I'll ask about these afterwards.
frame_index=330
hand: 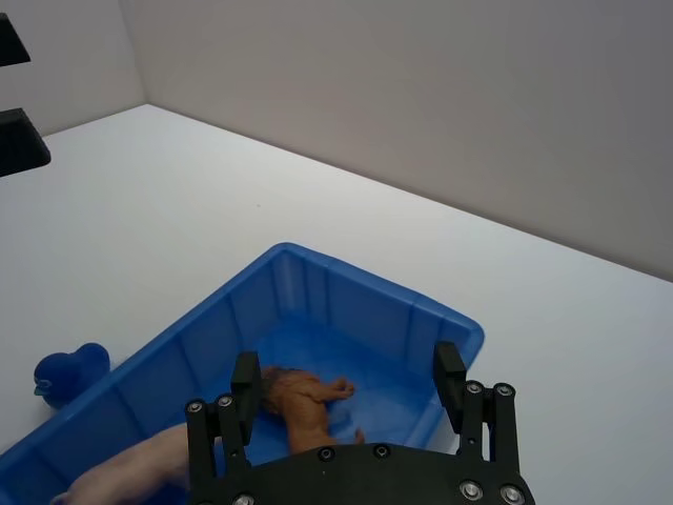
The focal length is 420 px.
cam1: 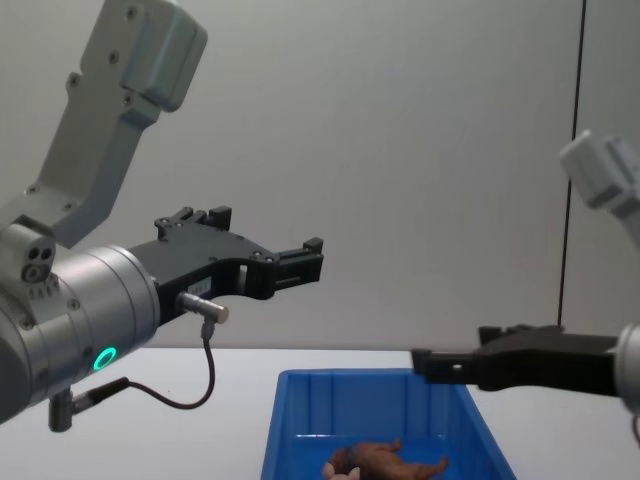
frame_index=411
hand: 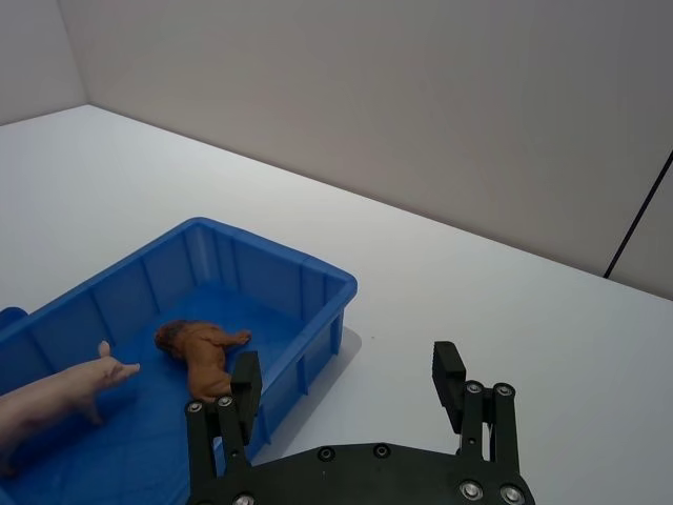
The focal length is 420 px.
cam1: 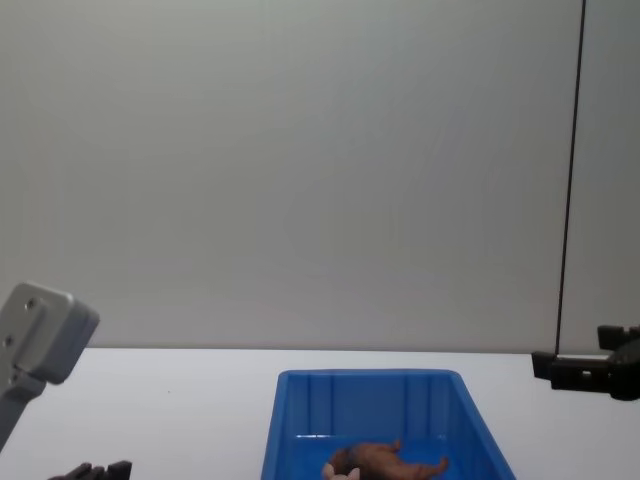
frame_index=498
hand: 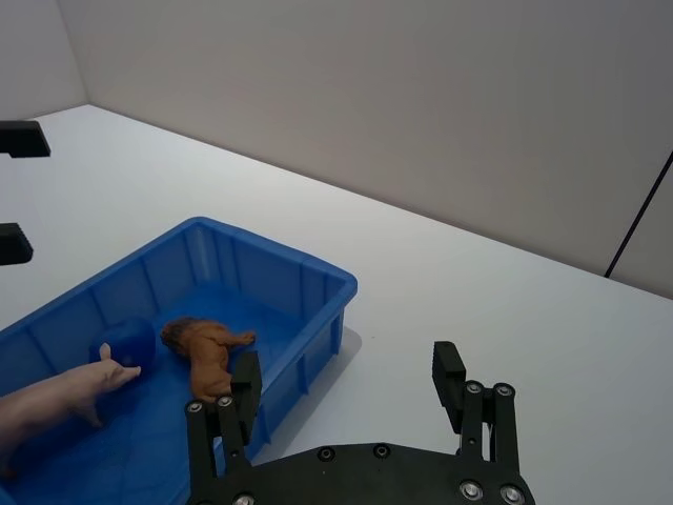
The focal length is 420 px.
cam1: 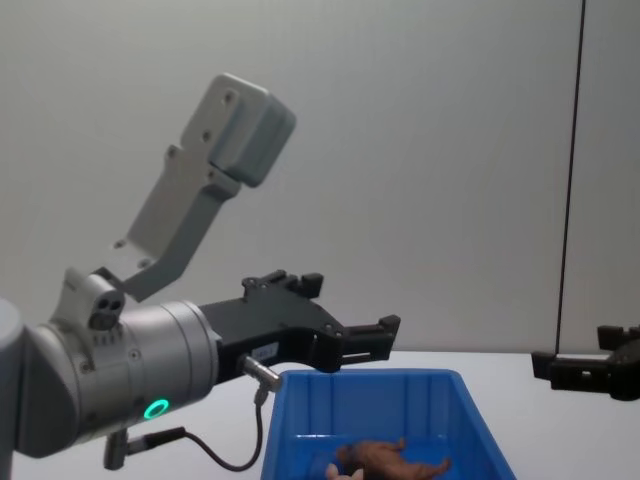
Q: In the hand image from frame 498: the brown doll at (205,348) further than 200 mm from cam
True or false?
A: True
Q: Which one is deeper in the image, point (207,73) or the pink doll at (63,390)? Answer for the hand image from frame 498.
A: Point (207,73)
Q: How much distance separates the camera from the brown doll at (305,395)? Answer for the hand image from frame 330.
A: Around 275 mm
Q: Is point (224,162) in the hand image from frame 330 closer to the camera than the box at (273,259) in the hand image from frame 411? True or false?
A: False
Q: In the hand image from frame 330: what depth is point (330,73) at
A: Around 533 mm
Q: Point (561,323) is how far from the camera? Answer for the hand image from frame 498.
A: Around 388 mm
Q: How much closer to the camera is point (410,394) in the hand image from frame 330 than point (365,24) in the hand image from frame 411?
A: 156 mm
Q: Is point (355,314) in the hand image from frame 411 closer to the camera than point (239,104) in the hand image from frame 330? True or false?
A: True
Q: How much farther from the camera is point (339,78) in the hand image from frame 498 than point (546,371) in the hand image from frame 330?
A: 192 mm
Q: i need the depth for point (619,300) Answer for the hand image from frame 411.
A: Around 415 mm
